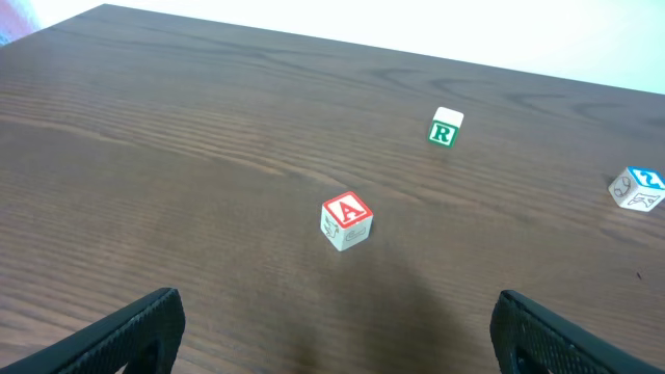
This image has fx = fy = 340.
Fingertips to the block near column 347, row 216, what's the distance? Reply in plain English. The Euclidean distance from the gripper fingertips to the block near column 347, row 216 is 16.6 cm.
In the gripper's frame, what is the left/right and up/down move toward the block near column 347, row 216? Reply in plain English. To line the gripper up with the block near column 347, row 216 in its own frame, it should move 1.0 cm right and 6.2 cm down.
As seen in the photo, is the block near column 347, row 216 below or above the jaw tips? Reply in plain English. The block near column 347, row 216 appears above the jaw tips in the photo.
